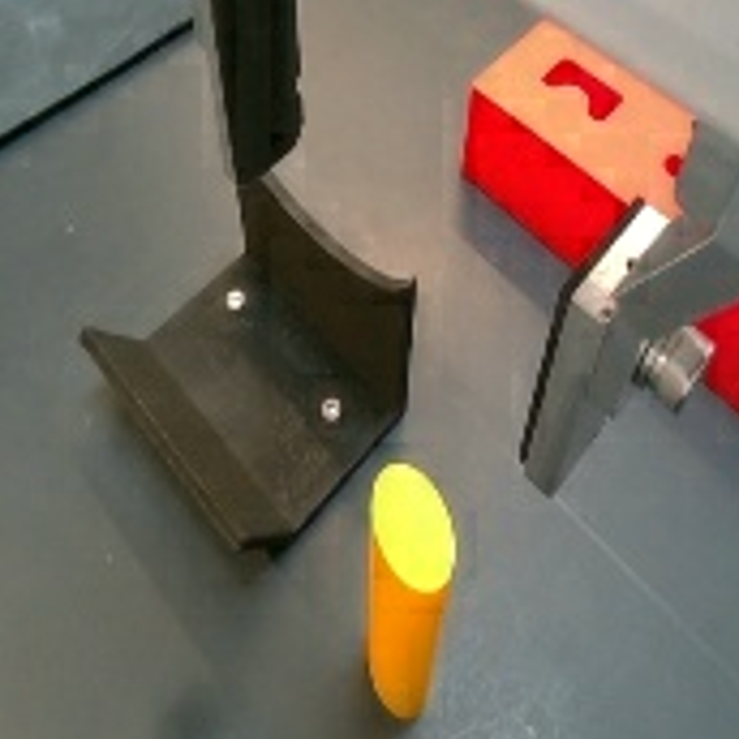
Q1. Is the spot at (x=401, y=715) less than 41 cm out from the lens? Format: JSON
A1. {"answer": true}

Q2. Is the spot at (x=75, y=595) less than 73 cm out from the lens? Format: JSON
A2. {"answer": true}

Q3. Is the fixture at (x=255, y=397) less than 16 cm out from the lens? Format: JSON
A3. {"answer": false}

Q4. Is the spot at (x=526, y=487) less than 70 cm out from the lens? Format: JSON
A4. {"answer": true}

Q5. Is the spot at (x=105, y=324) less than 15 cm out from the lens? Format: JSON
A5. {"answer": false}

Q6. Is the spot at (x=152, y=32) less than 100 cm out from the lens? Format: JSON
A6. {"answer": true}

